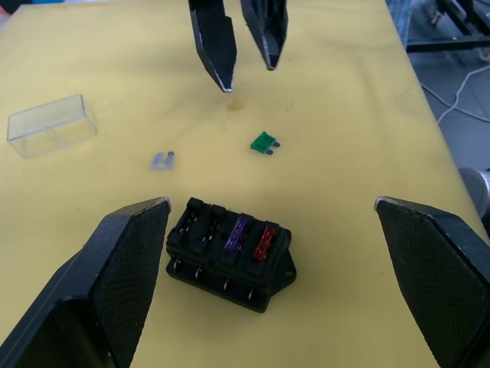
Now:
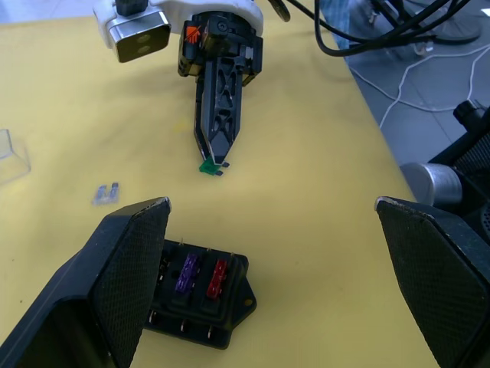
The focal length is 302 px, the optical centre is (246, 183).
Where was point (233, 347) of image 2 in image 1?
[269, 313]
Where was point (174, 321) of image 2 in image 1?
[219, 279]
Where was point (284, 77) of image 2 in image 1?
[341, 66]
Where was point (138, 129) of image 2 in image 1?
[195, 105]
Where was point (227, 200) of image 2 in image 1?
[275, 178]
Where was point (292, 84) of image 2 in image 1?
[348, 74]
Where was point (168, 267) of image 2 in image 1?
[218, 229]
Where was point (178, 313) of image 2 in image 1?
[223, 271]
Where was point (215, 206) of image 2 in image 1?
[263, 182]
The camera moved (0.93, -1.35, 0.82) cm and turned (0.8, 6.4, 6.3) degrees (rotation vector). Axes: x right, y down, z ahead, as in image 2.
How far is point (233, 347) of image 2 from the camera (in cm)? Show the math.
In image 1: (269, 313)
Lens distortion: small
With the camera's turn undone = (269, 313) rotated by (-0.8, -6.4, -6.3) degrees = (250, 316)
Disparity in y = 316 - 347 = -31 px
Pixels from centre = 316 - 183 = 133 px
Depth = (focal length · move down - pixels from centre · move ahead) / disparity = (302 · (-1.35) - 133 · 0.82) / (-31) = (-407.7 - 109.06) / (-31) = -516.76 / (-31) = 16.7 cm
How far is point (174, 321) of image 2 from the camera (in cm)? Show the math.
In image 1: (219, 279)
Lens distortion: small
With the camera's turn undone = (219, 279) rotated by (-0.8, -6.4, -6.3) degrees = (196, 289)
Disparity in y = 289 - 321 = -32 px
Pixels from centre = 289 - 183 = 106 px
Depth = (focal length · move down - pixels from centre · move ahead) / disparity = (302 · (-1.35) - 106 · 0.82) / (-32) = (-407.7 - 86.92) / (-32) = -494.62 / (-32) = 15.5 cm
